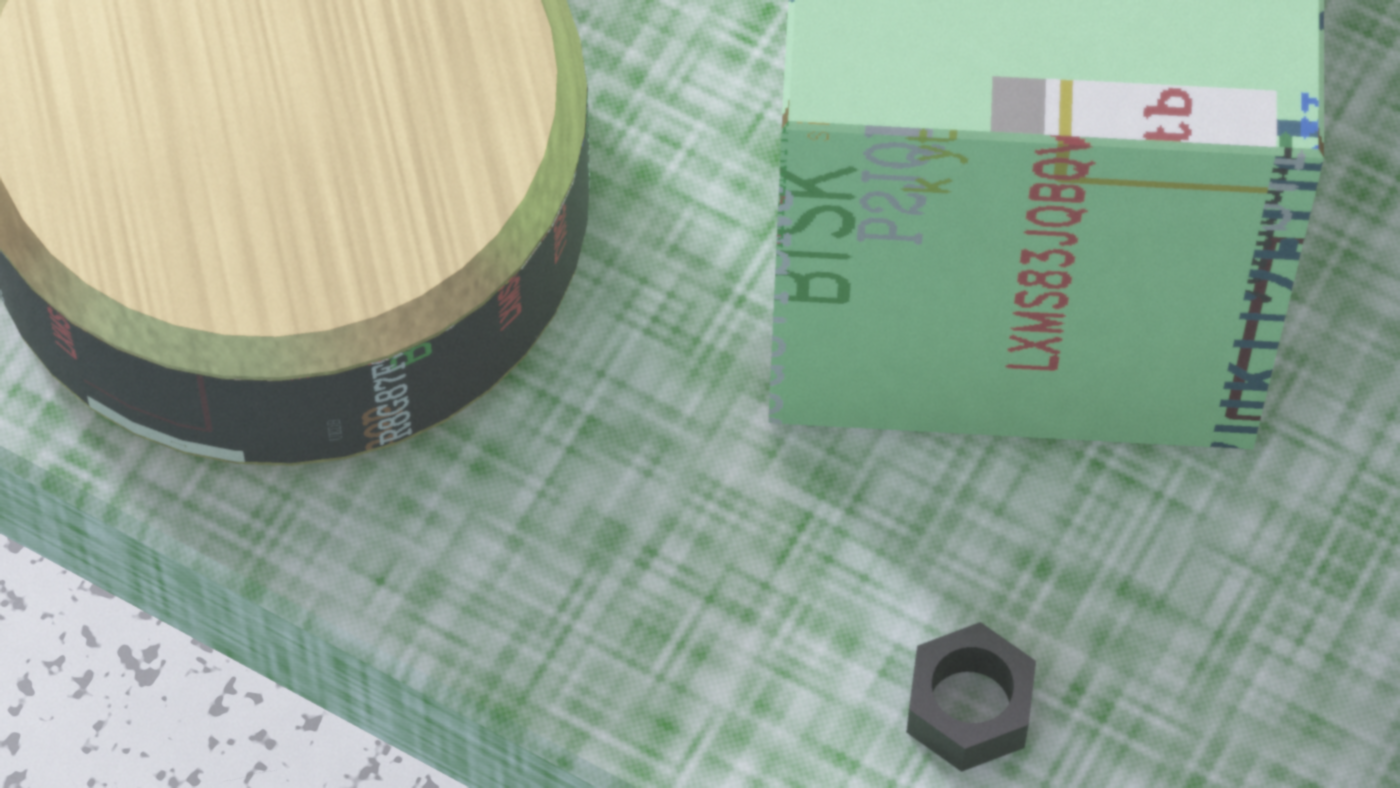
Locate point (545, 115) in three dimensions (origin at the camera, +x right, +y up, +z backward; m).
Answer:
(-0.021, 0.037, -0.681)

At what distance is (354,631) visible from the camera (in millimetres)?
685

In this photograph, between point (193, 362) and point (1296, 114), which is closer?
point (1296, 114)

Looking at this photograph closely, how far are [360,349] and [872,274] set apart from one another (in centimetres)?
6.9

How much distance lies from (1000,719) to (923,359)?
0.049 m

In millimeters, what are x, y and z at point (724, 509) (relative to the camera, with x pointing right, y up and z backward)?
(3, -16, -694)

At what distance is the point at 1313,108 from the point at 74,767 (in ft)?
3.432

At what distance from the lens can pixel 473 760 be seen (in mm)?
695

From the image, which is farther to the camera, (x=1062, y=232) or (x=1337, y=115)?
(x=1337, y=115)

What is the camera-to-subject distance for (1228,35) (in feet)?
2.068

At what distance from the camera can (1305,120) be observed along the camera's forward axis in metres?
0.625

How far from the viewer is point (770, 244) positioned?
2.336ft

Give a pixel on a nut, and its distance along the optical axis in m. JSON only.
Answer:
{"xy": [989, 662], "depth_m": 0.678}

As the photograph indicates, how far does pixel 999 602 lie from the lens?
2.256 ft

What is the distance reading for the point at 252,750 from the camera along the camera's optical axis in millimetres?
1626

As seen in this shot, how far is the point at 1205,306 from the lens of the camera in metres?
0.660

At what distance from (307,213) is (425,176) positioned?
0.017 metres

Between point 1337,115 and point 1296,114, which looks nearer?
point 1296,114
